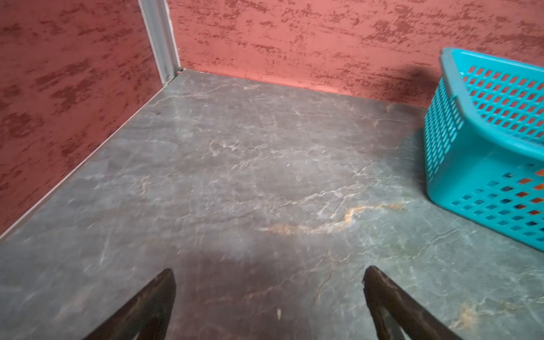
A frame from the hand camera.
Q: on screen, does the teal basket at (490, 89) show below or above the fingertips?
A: Above.
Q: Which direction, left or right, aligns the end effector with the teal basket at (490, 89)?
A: Right.
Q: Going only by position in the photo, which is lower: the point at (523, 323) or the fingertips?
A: The point at (523, 323).
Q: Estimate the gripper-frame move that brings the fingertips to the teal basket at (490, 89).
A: Right: 34.2 cm, up: 5.8 cm, forward: 25.2 cm.
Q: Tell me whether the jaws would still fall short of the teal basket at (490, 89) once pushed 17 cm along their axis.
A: Yes.
